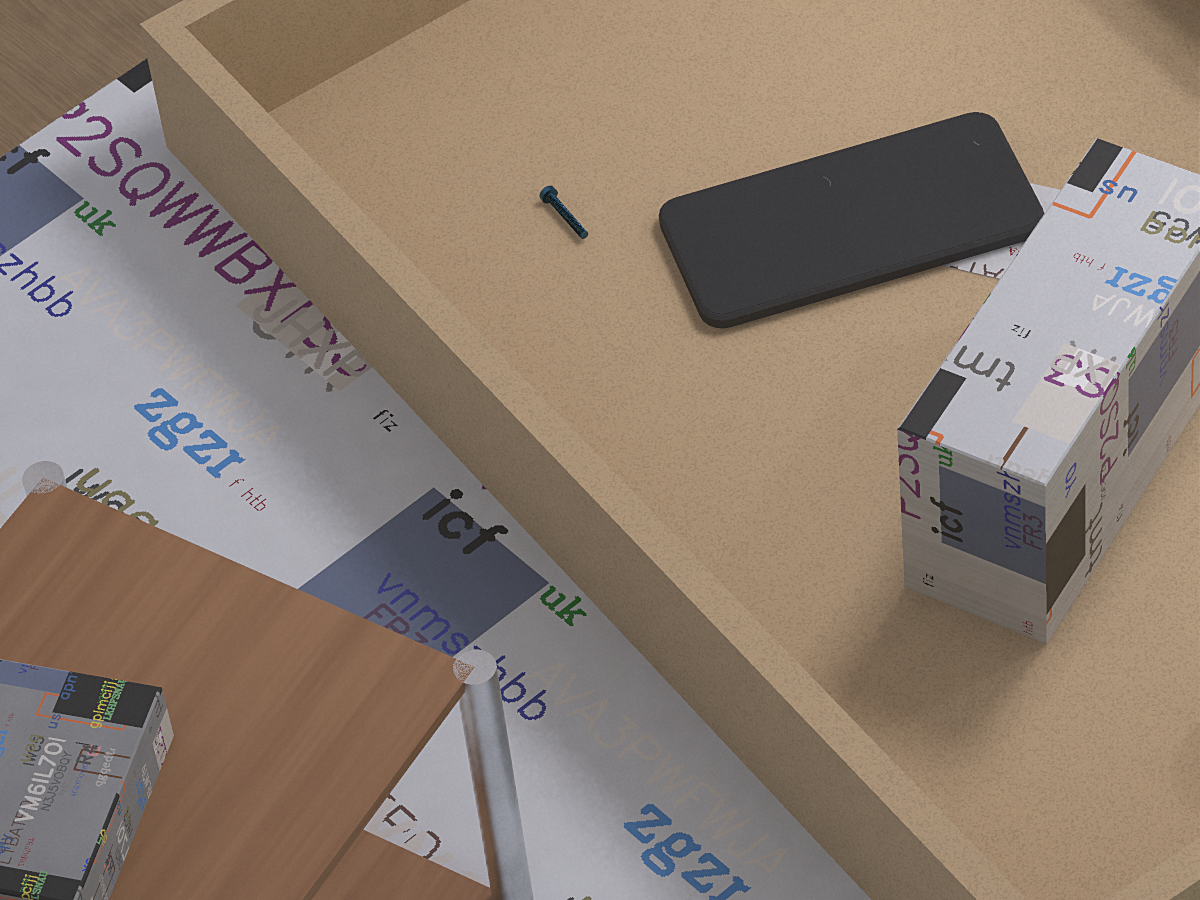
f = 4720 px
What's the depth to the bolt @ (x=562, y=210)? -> 197 centimeters
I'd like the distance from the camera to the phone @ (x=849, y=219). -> 195 centimeters
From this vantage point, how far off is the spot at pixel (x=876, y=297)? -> 193 centimeters
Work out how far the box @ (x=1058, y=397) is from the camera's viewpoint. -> 176 centimeters
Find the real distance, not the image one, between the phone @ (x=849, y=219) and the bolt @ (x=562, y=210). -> 12 centimeters
